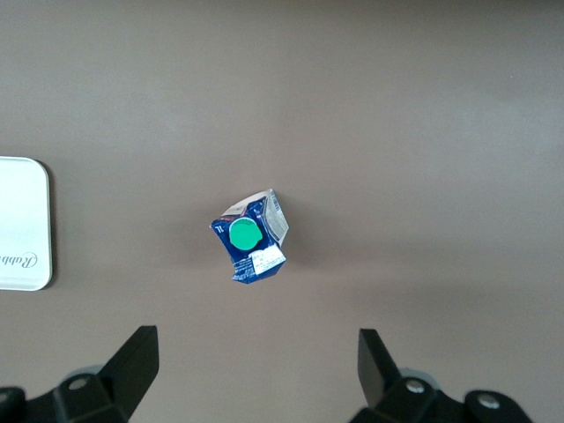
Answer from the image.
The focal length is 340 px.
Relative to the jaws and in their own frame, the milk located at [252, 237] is 23 millimeters to the left, 6 millimeters up and 225 millimeters forward.
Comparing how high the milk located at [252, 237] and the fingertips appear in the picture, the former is higher.
